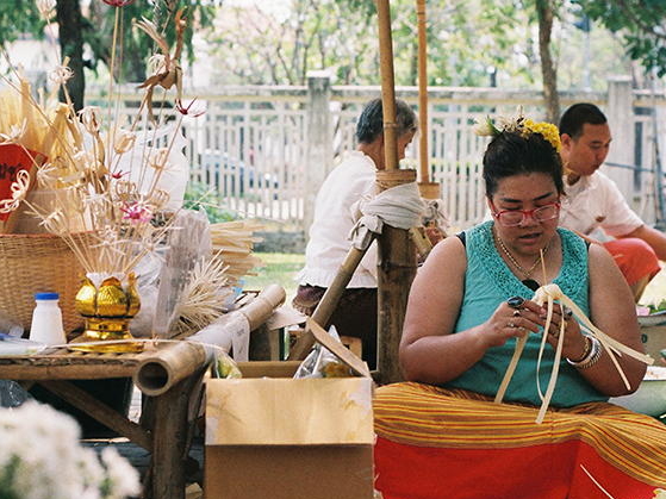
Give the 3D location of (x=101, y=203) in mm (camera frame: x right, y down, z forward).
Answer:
(-624, -125, 2864)

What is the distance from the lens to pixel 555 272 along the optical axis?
10.9 feet

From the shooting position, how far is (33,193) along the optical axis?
9.86ft

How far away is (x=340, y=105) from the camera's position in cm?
1128

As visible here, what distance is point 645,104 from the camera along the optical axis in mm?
11091

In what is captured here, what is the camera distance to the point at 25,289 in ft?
9.46

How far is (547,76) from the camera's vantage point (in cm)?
1129

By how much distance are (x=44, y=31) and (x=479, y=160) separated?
481 centimetres

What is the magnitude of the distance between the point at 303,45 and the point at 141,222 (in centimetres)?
1684

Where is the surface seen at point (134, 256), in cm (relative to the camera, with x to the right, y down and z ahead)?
(-56, 2, 299)

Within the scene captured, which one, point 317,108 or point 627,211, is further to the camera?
point 317,108

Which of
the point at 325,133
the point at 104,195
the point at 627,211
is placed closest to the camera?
the point at 104,195

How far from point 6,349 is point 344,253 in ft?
7.44

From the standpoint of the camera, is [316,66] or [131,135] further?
[316,66]

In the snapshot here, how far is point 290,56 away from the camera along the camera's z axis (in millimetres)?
20557

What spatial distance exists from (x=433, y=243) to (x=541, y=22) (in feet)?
27.1

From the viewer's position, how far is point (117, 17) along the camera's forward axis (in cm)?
285

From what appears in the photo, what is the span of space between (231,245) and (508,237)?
3.45 feet

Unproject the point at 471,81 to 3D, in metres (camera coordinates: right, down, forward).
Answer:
(3.35, -4.07, 25.71)

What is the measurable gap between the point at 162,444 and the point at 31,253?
0.65 metres

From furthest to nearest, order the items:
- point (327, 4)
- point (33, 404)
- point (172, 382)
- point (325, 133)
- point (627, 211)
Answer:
point (327, 4) > point (325, 133) > point (627, 211) > point (172, 382) > point (33, 404)

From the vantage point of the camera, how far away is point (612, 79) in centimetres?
1083

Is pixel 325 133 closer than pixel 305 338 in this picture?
No
